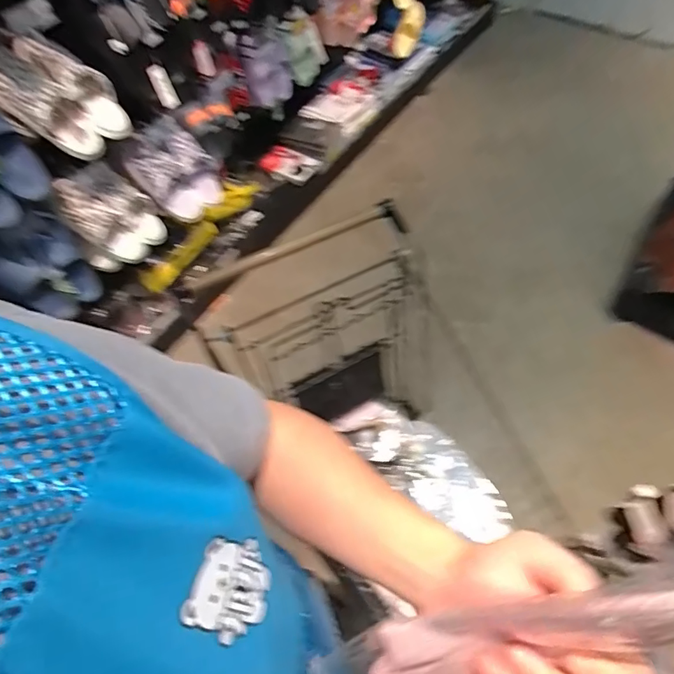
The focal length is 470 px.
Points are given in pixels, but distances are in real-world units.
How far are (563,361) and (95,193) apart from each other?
155.3cm

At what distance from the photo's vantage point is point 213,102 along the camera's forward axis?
1.463m

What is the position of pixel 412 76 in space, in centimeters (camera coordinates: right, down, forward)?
(34.8, -120.3, 218.9)

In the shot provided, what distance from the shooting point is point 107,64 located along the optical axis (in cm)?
104.9

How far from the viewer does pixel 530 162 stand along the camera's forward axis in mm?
1978

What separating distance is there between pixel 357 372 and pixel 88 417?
79.9 centimetres

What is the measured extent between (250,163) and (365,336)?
3.828 feet

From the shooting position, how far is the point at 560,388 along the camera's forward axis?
1.706m

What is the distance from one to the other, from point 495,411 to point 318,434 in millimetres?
1534

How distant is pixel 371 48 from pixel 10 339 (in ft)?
7.944

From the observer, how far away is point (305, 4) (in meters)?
1.510

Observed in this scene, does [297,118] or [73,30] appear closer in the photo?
[73,30]

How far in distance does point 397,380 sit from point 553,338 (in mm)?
785

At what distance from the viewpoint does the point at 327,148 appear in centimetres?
192.7

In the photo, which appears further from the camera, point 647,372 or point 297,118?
point 297,118

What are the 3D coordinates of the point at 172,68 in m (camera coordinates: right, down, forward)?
(-0.400, -0.655, 1.158)

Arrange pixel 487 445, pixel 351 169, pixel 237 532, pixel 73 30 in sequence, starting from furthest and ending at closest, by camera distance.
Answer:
pixel 351 169, pixel 487 445, pixel 73 30, pixel 237 532

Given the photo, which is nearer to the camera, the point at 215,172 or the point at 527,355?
the point at 215,172

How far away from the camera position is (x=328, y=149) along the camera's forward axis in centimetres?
193.2

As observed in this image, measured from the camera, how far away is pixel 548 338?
1654mm

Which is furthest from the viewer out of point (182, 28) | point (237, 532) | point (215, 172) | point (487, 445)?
point (487, 445)

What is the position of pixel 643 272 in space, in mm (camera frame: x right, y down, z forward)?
(989, -208, 1531)

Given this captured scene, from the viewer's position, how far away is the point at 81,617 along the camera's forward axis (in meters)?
0.194
